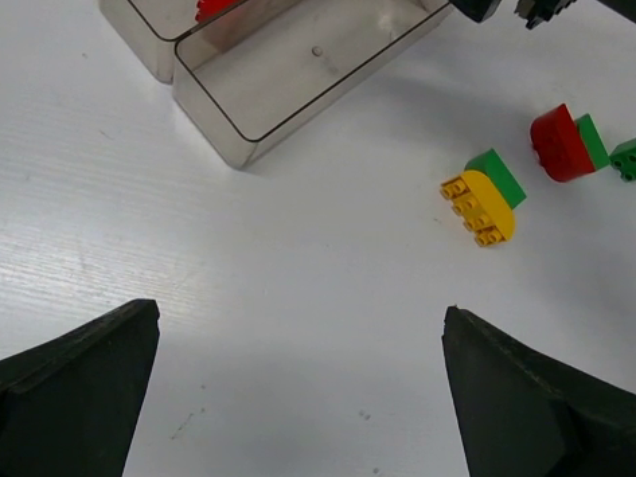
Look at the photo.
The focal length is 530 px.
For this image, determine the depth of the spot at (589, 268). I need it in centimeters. 45.8 cm
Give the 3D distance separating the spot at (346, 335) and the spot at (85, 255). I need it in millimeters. 187 mm
